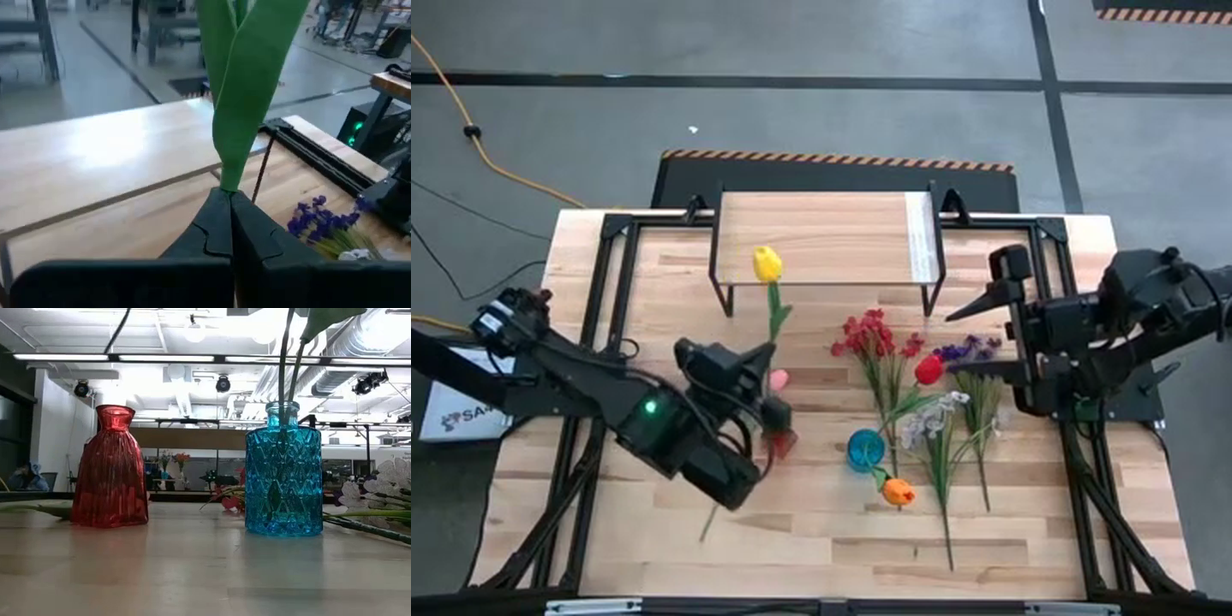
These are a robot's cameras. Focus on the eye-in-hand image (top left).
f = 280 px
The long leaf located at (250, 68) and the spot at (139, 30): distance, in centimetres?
Around 405 centimeters, point to point.
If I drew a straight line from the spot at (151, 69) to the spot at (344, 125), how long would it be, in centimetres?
That's roughly 234 centimeters.
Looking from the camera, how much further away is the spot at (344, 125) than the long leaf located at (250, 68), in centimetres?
Approximately 202 centimeters.
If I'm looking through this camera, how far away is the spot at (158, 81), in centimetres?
About 317 centimeters.
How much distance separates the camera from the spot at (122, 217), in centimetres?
It's roughly 49 centimeters from the lens.
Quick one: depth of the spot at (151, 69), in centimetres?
345 centimeters or so.
